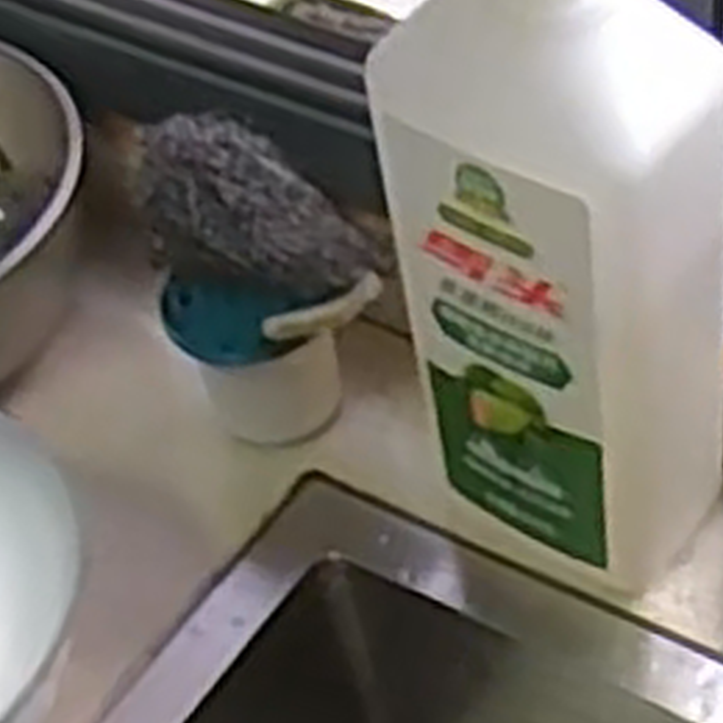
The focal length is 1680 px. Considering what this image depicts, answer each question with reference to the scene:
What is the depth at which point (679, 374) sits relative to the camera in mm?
509

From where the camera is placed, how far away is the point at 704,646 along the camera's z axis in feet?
1.83

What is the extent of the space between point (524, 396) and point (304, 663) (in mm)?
153

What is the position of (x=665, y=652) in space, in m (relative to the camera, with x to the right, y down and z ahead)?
(0.104, 0.099, 0.562)

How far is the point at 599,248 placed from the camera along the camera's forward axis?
448 mm

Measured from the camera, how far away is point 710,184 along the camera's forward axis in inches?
18.35

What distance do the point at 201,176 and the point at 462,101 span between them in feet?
0.51

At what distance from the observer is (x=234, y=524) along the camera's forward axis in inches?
24.59

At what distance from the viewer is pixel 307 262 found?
57.2 centimetres

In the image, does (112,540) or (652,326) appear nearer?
(652,326)

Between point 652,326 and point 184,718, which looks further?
point 184,718

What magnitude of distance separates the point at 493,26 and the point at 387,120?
0.164 ft

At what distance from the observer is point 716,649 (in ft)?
1.82

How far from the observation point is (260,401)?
0.64 metres

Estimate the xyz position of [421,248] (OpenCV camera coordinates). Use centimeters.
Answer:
(1.8, -3.3, 50.3)

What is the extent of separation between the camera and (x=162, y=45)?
2.744 feet

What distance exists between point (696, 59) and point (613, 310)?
2.83 inches

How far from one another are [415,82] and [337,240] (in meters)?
0.13

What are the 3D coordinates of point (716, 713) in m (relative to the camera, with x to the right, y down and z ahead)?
(0.117, 0.116, 0.541)

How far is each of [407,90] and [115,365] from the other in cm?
25.5
